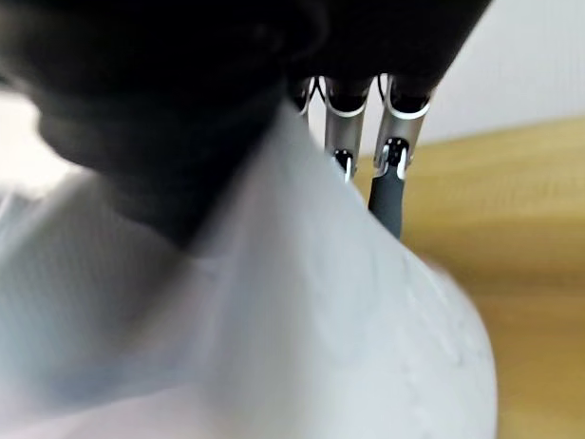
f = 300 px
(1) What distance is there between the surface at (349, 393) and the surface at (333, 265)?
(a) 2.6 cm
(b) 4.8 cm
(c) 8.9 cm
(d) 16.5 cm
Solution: a
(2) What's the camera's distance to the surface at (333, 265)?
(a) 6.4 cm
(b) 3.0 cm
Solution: a
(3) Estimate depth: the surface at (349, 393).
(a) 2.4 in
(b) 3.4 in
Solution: a
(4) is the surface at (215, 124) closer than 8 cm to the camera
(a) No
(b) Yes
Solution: b
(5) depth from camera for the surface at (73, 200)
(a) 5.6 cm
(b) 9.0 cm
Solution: a
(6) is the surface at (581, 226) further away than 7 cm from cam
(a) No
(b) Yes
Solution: b
